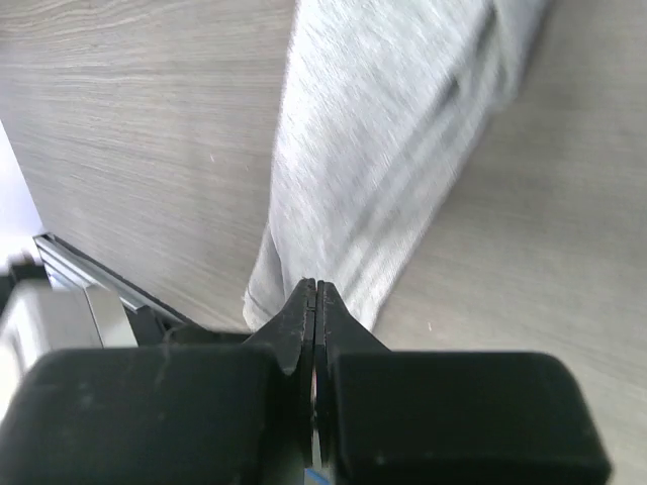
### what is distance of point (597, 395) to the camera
Approx. 164 mm.

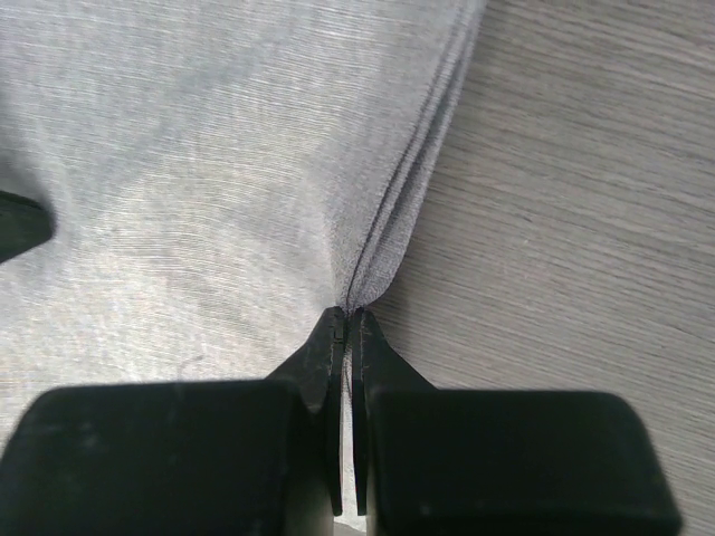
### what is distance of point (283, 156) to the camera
Approx. 163 mm.

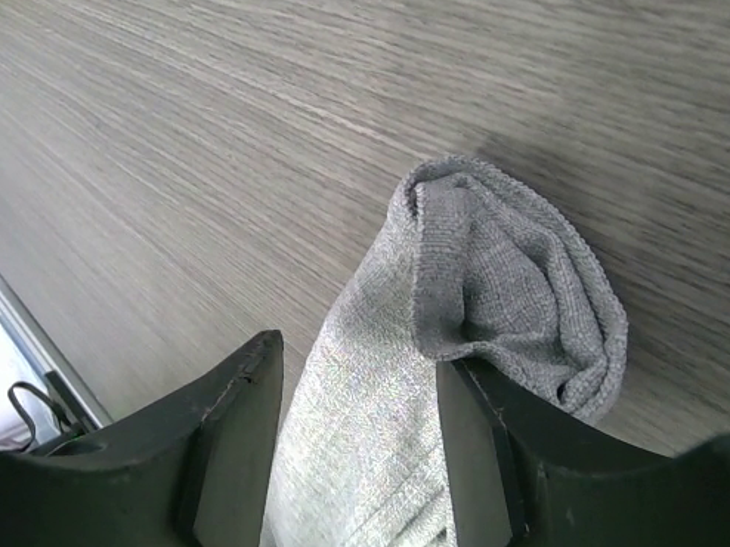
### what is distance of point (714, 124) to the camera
Approx. 97 mm.

